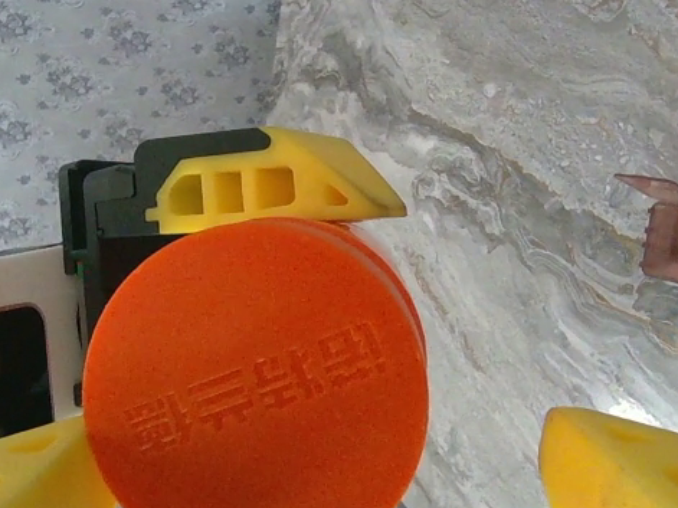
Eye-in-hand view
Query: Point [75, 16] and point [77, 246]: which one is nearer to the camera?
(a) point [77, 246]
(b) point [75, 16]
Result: (a)
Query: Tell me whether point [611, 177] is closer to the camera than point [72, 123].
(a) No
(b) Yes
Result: (b)
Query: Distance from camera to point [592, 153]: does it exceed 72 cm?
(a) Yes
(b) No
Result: (b)
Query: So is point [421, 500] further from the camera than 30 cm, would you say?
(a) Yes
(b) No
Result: (a)
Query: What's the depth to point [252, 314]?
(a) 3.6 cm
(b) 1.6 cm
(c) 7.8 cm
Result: (c)
